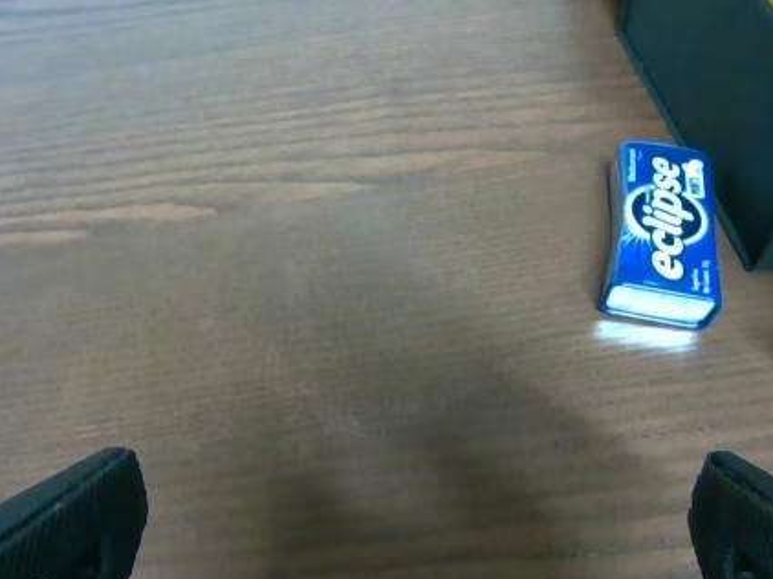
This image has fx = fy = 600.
(1) Tell me the width of the small blue packet at (x=662, y=286) in the real world. Use a full sentence.
Solution: In reality, the small blue packet at (x=662, y=286) is 3.7 cm wide.
